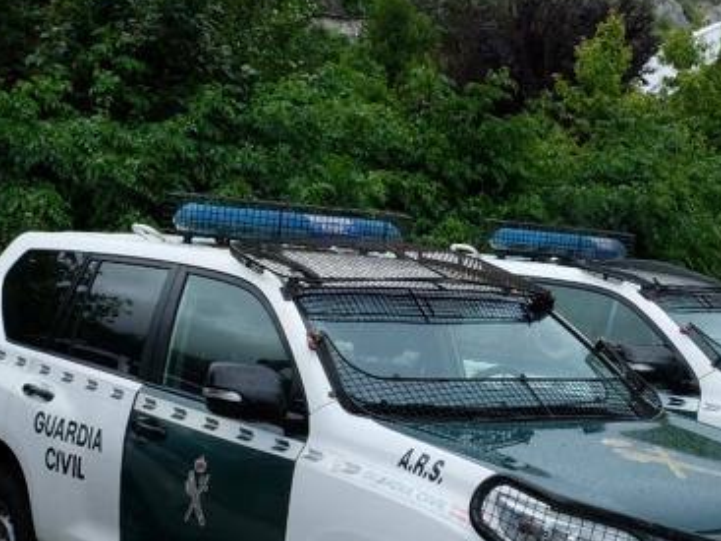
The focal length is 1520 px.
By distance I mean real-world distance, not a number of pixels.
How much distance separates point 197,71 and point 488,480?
7.81 m

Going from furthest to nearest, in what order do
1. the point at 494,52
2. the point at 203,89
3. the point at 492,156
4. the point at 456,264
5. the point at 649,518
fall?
the point at 494,52 > the point at 492,156 > the point at 203,89 > the point at 456,264 > the point at 649,518

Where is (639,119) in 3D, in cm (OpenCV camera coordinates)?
(314, -171, 1769)

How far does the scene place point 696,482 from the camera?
199 inches

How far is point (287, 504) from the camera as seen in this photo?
525 cm

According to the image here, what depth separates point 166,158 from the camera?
10711 millimetres

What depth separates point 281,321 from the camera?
5.73m

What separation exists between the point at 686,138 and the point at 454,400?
1223 cm

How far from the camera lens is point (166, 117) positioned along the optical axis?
11.6 meters

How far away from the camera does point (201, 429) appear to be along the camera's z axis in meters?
5.77

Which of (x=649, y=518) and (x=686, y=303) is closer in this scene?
(x=649, y=518)

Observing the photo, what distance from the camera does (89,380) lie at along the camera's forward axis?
6.49m

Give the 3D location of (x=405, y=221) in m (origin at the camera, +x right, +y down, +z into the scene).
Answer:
(0.24, -0.27, 8.49)

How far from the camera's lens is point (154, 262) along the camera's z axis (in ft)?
21.4

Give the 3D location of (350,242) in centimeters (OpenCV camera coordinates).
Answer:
(-5, -12, 678)

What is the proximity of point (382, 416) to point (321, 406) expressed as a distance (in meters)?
0.22

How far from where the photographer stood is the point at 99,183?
10156 mm

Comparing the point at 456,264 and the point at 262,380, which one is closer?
the point at 262,380

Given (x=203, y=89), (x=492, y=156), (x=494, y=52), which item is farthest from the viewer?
(x=494, y=52)

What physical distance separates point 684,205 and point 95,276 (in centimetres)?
903

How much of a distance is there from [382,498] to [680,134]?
12524 mm

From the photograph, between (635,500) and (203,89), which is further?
(203,89)

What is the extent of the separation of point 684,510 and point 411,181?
7.82 metres
